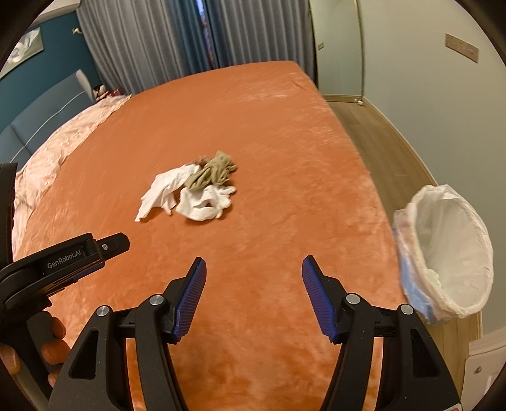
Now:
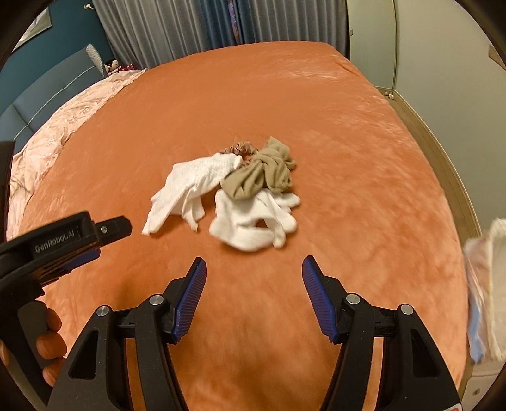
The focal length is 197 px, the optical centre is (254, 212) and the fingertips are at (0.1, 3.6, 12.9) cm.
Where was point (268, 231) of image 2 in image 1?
[211, 208]
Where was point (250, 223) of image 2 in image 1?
[201, 204]
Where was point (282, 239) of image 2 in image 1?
[220, 212]
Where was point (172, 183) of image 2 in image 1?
[154, 186]
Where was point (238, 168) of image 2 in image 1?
[196, 172]
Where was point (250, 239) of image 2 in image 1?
[201, 214]
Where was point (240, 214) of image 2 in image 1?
[195, 200]
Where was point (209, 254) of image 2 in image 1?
[177, 229]
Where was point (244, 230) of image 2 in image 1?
[197, 209]
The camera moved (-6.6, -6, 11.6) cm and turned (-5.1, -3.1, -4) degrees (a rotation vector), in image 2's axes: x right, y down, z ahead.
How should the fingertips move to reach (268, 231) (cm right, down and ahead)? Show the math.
In image 1: (211, 208)
Lens distortion: small
Without the rotation = (211, 208) rotated by (5.1, 3.1, 4) degrees = (223, 188)
Parallax in x = 223 - 268 = -45 px
Pixels from centre = 223 - 254 = -31 px
Depth = (focal length * move right - pixels from centre * move ahead) / parallax = (197 * (-6.6) - (-31) * 11.6) / (-45) = (-1300.2 - (-359.6)) / (-45) = -940.6 / (-45) = 20.9 cm
Right of the camera = (x - centre x) * depth / focal length = (268 - 254) * 20.9 / 197 = 1.5 cm
Down from the camera = (y - centre y) * depth / focal length = (231 - 212) * 20.9 / 197 = 2.0 cm
From the fingertips = (right, down, depth) - fingertips = (1.5, 2.0, 20.9) - (0.1, 3.6, 12.9) = (1.4, -1.6, 8.0) cm
If I closed now, would that point be between the fingertips? no
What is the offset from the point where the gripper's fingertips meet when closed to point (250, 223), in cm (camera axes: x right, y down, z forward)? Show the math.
In image 1: (201, 204)
Lens distortion: small
Without the rotation = (201, 204) rotated by (5.1, 3.1, 4) degrees = (213, 183)
Parallax in y = 183 - 223 = -40 px
Pixels from centre = 183 - 212 = -29 px
Depth = (focal length * move down - pixels from centre * move ahead) / parallax = (197 * (-6) - (-29) * 11.6) / (-40) = (-1182 - (-336.4)) / (-40) = -845.6 / (-40) = 21.1 cm
Right of the camera = (x - centre x) * depth / focal length = (250 - 254) * 21.1 / 197 = -0.4 cm
Down from the camera = (y - centre y) * depth / focal length = (223 - 212) * 21.1 / 197 = 1.2 cm
From the fingertips = (right, down, depth) - fingertips = (-0.4, 1.2, 21.1) - (0.1, 3.6, 12.9) = (-0.5, -2.4, 8.2) cm
If I closed now, would that point be between the fingertips? no
